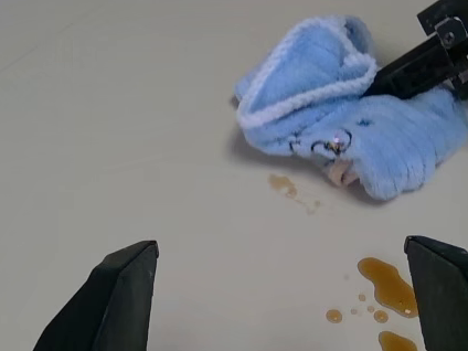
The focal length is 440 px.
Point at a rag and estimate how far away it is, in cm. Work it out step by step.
Position in the image: (305, 108)
Edge pixels: (270, 54), (428, 179)
Apparent span = sqrt((428 - 270)^2 + (179 - 54)^2) = 201 px
Real span: about 14.8 cm
Depth = focal length * real span / apparent span = 440 * 14.8 / 201 = 32.4 cm
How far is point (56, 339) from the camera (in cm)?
8.1
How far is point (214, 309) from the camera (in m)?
0.26
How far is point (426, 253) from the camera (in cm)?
11.3
